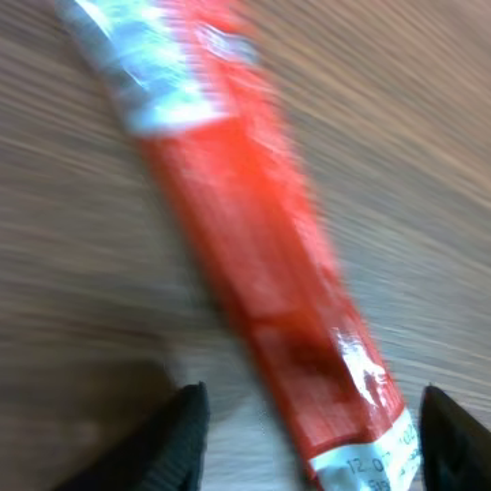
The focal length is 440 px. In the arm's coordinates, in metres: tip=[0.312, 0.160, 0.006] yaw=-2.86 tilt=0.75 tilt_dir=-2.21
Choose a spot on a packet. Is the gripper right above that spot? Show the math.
Packet: pixel (169, 52)
Spot straight below the gripper: (296, 399)
Gap right in the image ≈ -0.029 m
Gap up in the image ≈ 0.071 m
Image right, in the arm's axes = (cos(yaw), sin(yaw)) = (cos(-2.86), sin(-2.86)) = (-0.961, -0.278)
Image up, in the arm's axes = (-sin(yaw), cos(yaw)) = (0.278, -0.961)
Move = gap right × image right + gap up × image up = -0.029 × (-0.961, -0.278) + 0.071 × (0.278, -0.961) = (0.048, -0.060) m
Target = tip + move = (0.312, 0.160) + (0.048, -0.060) = (0.360, 0.100) m
Distance to move = √(0.048² + (-0.060)²) = 0.077 m
Lined up (within 0.02 m)? 0.077 ≥ 0.02, so no
